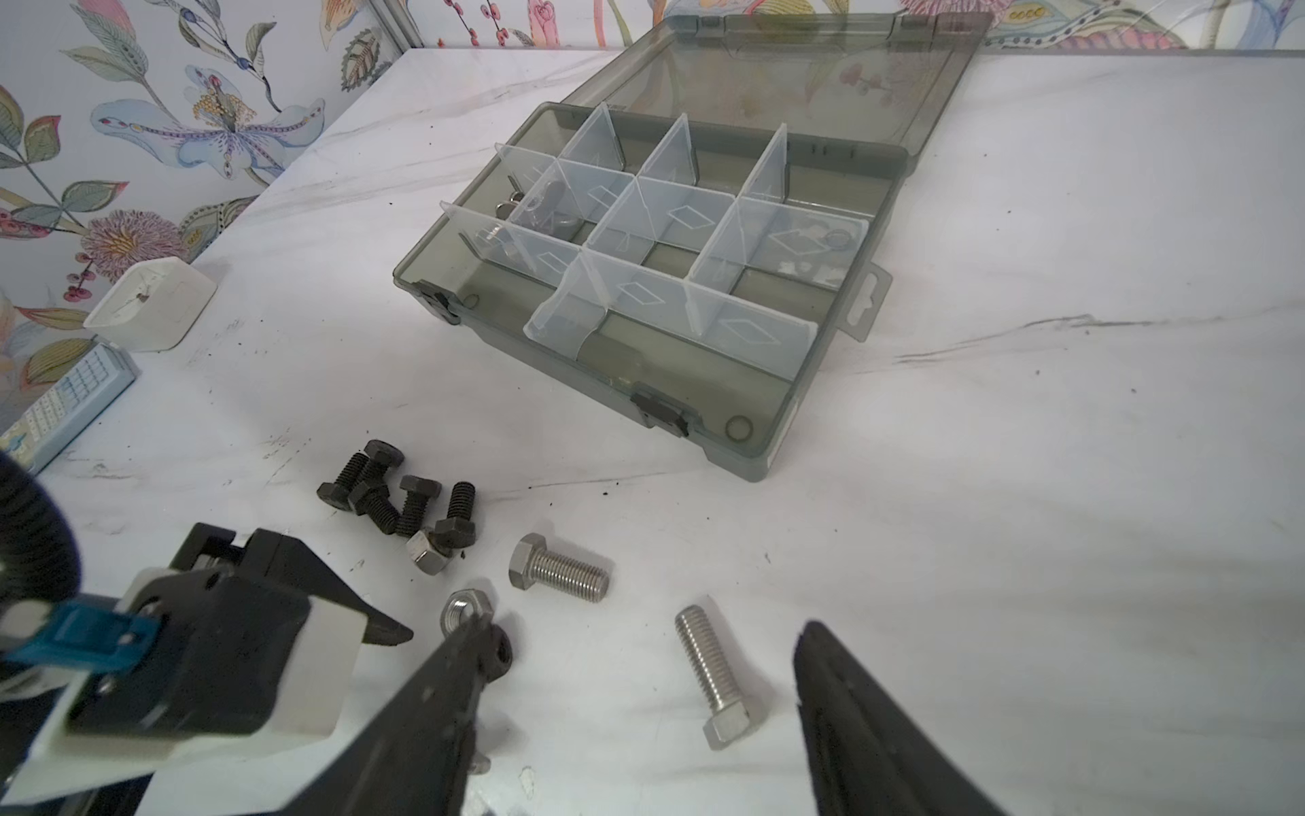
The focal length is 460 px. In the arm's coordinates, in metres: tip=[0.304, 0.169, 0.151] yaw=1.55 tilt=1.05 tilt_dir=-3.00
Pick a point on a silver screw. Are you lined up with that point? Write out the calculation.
Silver screw: pixel (727, 726)
Where the gripper would land if it went straight down: (708, 667)
Error right in the picture ≈ 0.007 m
Error up in the picture ≈ -0.019 m
Picture right, in the arm's axes = (cos(yaw), sin(yaw)) = (cos(1.55), sin(1.55)) = (0.021, 1.000)
Picture up, in the arm's axes = (-sin(yaw), cos(yaw)) = (-1.000, 0.021)
Move = error right * picture right + error up * picture up = 0.007 * (0.021, 1.000) + (-0.019) * (-1.000, 0.021) = (0.019, 0.007) m
New position = tip + move = (0.304, 0.169) + (0.019, 0.007) = (0.323, 0.176) m
Length of the move = sqrt(0.019^2 + 0.007^2) = 0.02025 m
Lined up (within 0.02 m)? 0.02025 >= 0.02, so no
